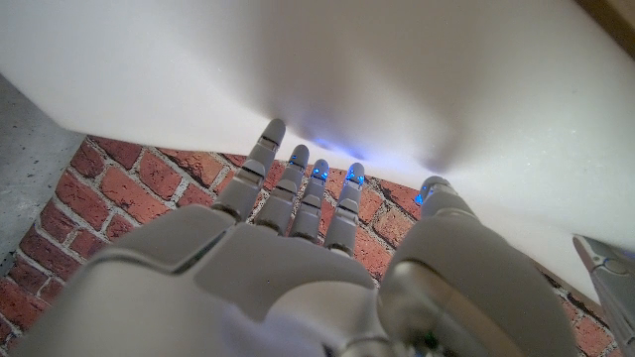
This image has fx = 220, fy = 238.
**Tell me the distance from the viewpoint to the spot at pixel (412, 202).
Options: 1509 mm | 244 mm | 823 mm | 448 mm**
448 mm

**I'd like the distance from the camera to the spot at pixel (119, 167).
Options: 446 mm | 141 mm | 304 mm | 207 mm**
446 mm

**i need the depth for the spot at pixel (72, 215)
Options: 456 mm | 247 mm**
456 mm

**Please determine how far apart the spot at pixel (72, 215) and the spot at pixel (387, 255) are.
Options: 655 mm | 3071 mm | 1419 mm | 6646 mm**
655 mm

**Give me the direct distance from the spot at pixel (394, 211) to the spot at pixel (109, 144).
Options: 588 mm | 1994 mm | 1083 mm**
588 mm

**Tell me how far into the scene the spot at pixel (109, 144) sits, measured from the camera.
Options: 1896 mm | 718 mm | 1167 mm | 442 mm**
442 mm

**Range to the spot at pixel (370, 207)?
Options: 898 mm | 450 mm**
450 mm

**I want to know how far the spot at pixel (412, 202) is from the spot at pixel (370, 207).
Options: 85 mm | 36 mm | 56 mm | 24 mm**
85 mm

